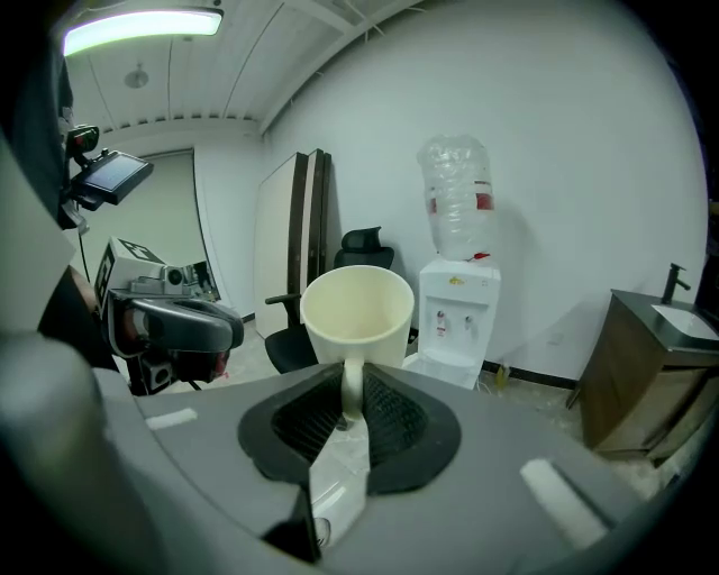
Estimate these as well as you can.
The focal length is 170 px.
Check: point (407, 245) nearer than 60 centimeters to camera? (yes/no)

No

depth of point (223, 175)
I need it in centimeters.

It's 162.1 centimeters away.

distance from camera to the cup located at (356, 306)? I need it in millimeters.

Maybe 145 millimeters.

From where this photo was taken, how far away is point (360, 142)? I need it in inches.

Approximately 43.4 inches.

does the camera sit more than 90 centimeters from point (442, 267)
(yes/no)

No

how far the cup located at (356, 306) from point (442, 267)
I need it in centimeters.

About 55.9 centimeters apart.

